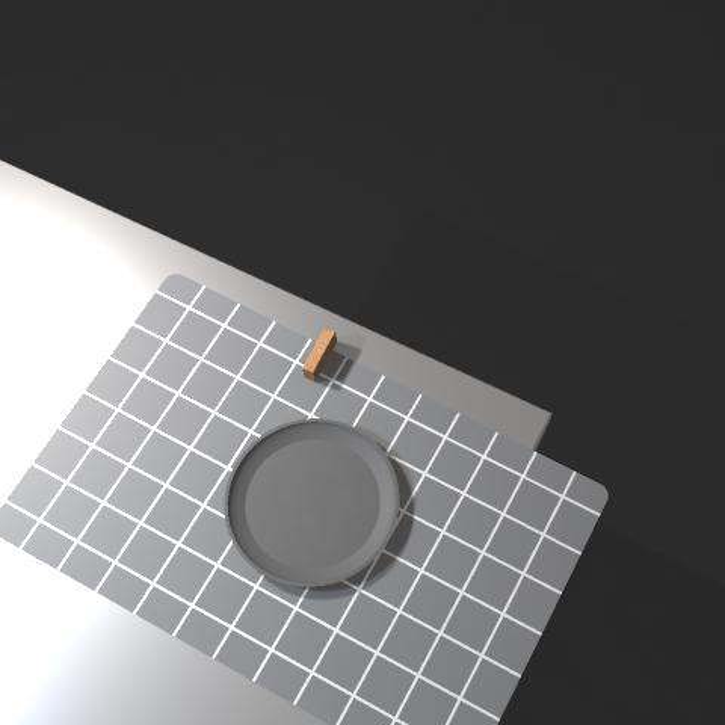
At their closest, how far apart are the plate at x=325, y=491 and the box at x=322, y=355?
4.7 centimetres
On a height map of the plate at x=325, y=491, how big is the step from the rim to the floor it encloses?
1.0 centimetres
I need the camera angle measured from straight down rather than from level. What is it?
24 degrees
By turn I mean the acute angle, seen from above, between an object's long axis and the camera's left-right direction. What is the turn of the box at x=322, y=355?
64 degrees
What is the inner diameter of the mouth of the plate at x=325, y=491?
17.3 centimetres
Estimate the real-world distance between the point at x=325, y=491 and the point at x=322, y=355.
14.7 centimetres
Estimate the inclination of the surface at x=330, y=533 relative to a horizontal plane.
0 degrees
